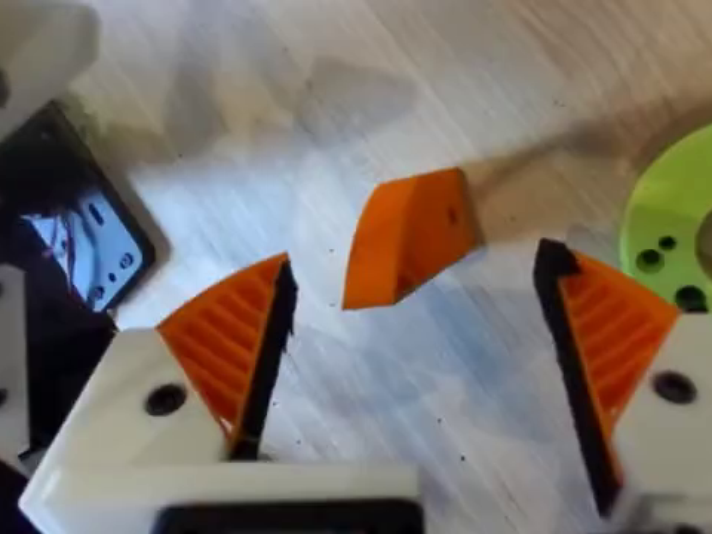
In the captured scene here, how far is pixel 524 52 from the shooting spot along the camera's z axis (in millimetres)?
225

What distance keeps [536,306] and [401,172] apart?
0.090m

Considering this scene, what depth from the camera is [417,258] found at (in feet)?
0.611

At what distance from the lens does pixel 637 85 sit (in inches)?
8.12

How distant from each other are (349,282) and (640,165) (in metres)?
0.128

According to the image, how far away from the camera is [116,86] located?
344mm

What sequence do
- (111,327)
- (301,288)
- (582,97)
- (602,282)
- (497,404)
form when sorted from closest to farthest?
1. (602,282)
2. (582,97)
3. (497,404)
4. (301,288)
5. (111,327)

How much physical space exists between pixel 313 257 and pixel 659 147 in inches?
6.82

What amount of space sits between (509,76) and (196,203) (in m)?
0.193

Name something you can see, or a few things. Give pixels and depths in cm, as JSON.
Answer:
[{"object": "table", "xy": [413, 89], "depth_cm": 25.2}]

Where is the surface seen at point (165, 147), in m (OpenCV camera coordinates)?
(-0.112, -0.071, 0.333)

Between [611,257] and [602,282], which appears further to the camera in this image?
[611,257]

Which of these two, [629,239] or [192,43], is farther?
[192,43]

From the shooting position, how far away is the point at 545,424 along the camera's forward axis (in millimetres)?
248

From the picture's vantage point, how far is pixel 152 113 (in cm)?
33.3

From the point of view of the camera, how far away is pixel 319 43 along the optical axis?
0.892ft

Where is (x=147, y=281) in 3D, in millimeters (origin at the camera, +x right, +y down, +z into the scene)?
(-132, 9, 359)

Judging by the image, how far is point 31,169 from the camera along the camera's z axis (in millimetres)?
370
